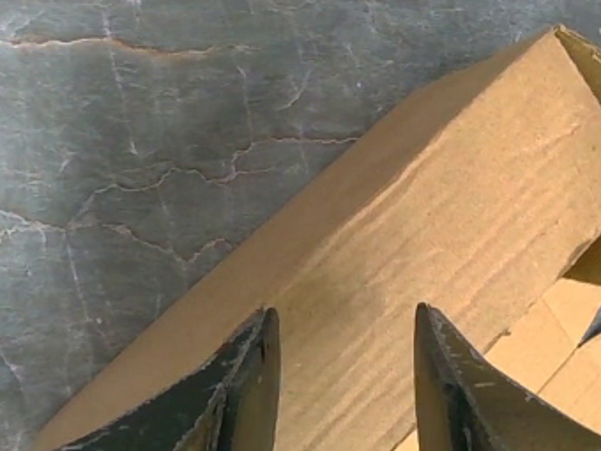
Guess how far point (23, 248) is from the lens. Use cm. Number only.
21.9
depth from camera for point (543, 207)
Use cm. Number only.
17.1
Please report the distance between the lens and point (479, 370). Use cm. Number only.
10.6
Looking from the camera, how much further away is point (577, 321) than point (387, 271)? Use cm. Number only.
13.7
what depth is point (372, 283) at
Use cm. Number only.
16.0
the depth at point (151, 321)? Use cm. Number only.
23.5
